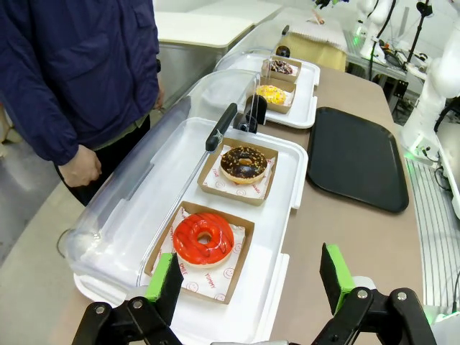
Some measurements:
Prompt: What distance separates the black tray from the camera, in centimeters?
Response: 58.8 centimeters

Prompt: Give me the range from the camera to the donut at (198, 226). Report lengths in centimeters.
Response: 39.9 centimeters

Prompt: Let me know the depth of the lid at (112, 238). Report lengths in centimeters.
Response: 40.9 centimeters

